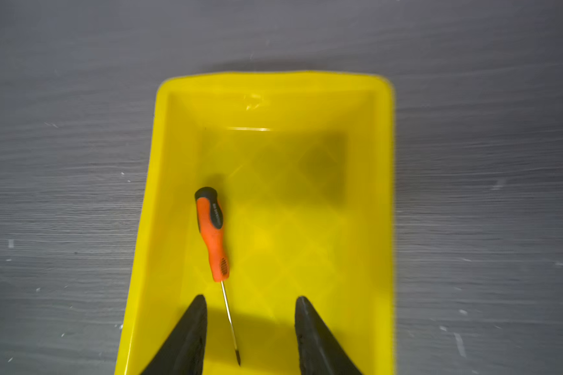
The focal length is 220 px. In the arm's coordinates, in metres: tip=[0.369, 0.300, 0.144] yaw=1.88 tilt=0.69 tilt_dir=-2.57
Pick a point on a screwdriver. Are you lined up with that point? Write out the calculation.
Screwdriver: at (209, 210)
Spot straight below the gripper: (281, 261)
Gap right in the image ~ -0.063 m
Gap up in the image ~ 0.044 m
Image right, in the arm's axes = (cos(yaw), sin(yaw)) = (cos(1.88), sin(1.88)) = (-0.304, 0.953)
Image up, in the arm's axes = (-sin(yaw), cos(yaw)) = (-0.953, -0.304)
Move = gap right * image right + gap up * image up = -0.063 * (-0.304, 0.953) + 0.044 * (-0.953, -0.304) = (-0.023, -0.073) m
New position = tip + move = (0.369, 0.300) + (-0.023, -0.073) = (0.346, 0.227) m
Distance to move = sqrt((-0.023)**2 + (-0.073)**2) = 0.077 m
Lined up (within 0.02 m)? 0.077 >= 0.02, so no
